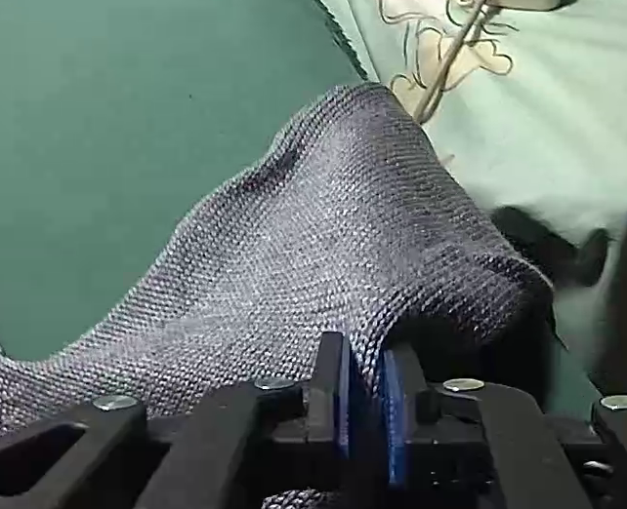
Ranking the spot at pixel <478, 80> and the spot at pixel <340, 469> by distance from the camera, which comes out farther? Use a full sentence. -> Out of the spot at pixel <478, 80> and the spot at pixel <340, 469>, the one further from the camera is the spot at pixel <478, 80>.
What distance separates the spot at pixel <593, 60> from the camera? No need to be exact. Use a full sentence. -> The spot at pixel <593, 60> appears at a camera distance of 44 cm.
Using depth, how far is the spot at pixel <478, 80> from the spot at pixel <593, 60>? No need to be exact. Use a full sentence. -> The spot at pixel <478, 80> and the spot at pixel <593, 60> are 8 cm apart.
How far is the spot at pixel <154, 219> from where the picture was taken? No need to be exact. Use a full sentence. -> The spot at pixel <154, 219> is at a depth of 27 cm.
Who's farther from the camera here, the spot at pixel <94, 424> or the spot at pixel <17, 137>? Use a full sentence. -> Between the spot at pixel <94, 424> and the spot at pixel <17, 137>, the more distant from the lens is the spot at pixel <17, 137>.
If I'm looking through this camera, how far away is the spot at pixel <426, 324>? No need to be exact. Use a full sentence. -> In camera coordinates, the spot at pixel <426, 324> has a depth of 14 cm.
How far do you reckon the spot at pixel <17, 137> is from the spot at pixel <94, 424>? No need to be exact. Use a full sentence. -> The straight-line distance between the spot at pixel <17, 137> and the spot at pixel <94, 424> is 28 cm.
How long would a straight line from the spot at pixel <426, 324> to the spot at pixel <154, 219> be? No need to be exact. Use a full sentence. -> A string stretched from the spot at pixel <426, 324> to the spot at pixel <154, 219> would measure 15 cm.
